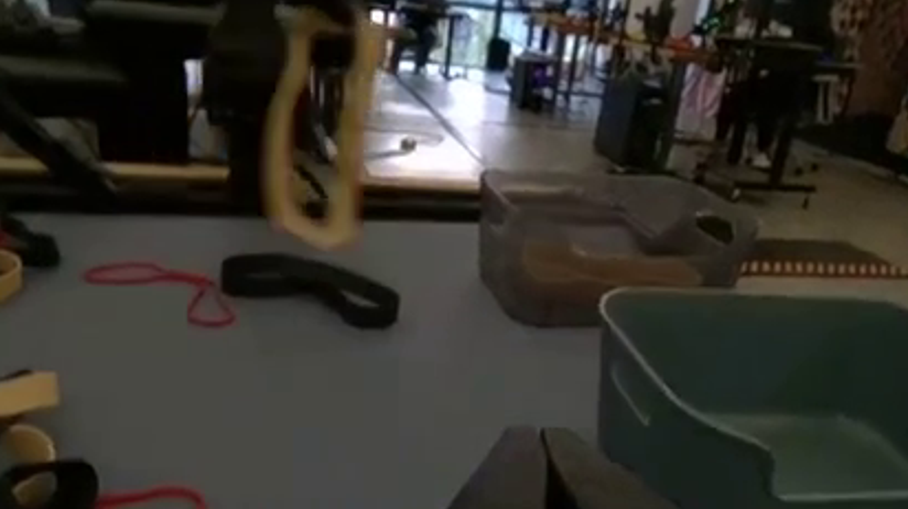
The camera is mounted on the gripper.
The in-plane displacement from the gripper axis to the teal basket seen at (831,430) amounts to 198mm right and 146mm down.
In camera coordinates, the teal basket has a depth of 423mm.
